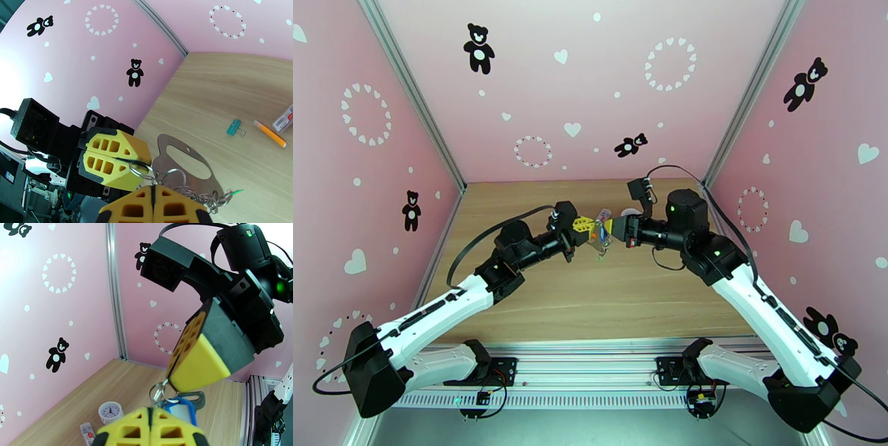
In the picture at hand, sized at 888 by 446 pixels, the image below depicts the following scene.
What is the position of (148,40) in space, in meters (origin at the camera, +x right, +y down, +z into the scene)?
(-0.017, -0.417, 0.787)

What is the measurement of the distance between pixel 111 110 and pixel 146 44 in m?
0.406

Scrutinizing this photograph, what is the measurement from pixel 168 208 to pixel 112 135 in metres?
0.079

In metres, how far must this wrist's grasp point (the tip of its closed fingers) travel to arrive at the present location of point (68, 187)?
0.108

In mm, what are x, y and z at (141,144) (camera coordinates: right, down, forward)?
(-9, 24, 131)

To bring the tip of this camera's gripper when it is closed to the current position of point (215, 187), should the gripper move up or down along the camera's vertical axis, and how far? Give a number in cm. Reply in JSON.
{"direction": "down", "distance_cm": 15.3}

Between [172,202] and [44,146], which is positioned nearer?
[172,202]

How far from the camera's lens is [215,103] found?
53.8 centimetres

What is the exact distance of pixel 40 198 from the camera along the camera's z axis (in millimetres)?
2320

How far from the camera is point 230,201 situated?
32.2 centimetres

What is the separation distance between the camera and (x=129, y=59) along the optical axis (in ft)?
2.505

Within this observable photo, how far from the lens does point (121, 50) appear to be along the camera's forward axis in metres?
0.729

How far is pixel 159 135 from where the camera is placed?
631mm

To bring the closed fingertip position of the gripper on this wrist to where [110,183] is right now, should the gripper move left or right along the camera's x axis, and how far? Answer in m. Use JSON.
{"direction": "left", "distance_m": 0.034}

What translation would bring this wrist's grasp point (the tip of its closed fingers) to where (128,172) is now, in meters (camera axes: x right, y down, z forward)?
(-0.019, -0.008, 0.016)

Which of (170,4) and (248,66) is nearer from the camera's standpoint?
(248,66)

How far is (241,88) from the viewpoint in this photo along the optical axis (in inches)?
18.92

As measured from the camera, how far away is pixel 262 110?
1.264 feet

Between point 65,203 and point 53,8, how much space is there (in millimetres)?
1206

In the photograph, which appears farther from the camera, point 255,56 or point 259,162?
point 255,56

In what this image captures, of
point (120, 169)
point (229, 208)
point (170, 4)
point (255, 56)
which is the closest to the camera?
point (120, 169)

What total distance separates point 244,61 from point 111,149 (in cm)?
63.8

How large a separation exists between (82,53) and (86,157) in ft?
2.181

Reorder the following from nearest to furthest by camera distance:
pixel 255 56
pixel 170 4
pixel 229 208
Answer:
pixel 229 208
pixel 255 56
pixel 170 4

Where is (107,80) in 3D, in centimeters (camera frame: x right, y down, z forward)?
(-22.1, -17.6, 73.3)

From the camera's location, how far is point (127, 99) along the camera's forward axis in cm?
81.0

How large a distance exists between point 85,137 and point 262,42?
65.1cm
